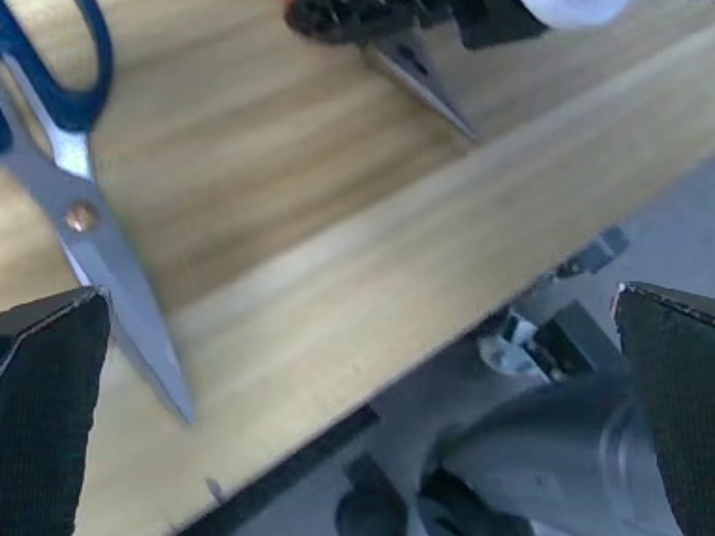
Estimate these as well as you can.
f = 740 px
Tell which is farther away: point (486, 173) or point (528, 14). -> Point (486, 173) is the more distant one.
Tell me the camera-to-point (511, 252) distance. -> Roughly 29.4 centimetres from the viewpoint.
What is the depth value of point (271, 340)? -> I'd estimate 24.6 centimetres.
